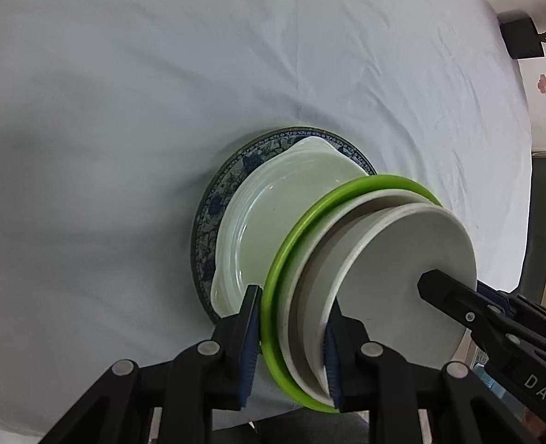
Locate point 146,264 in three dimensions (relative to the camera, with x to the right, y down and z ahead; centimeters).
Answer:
(-8.2, 2.8, 17.1)

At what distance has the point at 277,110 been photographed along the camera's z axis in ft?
0.657

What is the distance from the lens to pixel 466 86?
1.077ft

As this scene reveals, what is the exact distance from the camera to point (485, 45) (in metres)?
0.378

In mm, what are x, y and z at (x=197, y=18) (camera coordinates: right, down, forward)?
(-57, -147, 163)

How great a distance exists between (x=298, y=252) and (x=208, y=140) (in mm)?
109

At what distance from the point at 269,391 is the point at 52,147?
10.03 inches

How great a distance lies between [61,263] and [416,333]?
0.228 meters

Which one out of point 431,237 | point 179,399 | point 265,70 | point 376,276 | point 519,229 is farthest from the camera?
point 519,229

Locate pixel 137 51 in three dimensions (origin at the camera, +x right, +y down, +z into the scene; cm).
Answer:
(-9.2, -11.3, 15.0)

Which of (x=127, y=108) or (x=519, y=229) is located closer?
(x=127, y=108)

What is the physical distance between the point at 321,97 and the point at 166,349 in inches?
9.01

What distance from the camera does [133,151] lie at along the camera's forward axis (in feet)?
0.526

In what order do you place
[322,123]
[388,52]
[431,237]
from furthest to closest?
[388,52] → [322,123] → [431,237]

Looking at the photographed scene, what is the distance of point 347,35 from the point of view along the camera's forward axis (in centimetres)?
22.2

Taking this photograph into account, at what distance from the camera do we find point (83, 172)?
14.7 cm

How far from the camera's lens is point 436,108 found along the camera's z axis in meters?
0.290

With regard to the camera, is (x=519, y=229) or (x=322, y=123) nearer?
(x=322, y=123)

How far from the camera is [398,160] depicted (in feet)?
0.863

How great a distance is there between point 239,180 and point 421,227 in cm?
11.4

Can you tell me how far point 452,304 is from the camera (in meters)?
0.127

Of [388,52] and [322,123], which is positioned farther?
[388,52]

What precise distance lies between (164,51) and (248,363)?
0.189 meters
